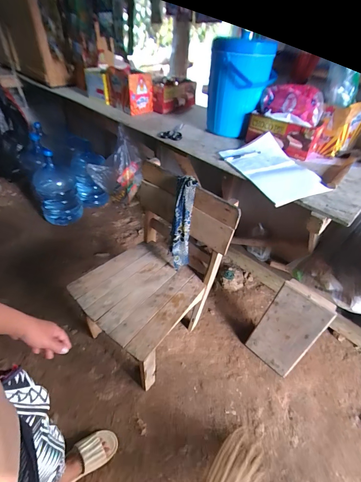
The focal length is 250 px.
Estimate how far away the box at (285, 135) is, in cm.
88.1
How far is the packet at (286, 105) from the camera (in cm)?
84.0
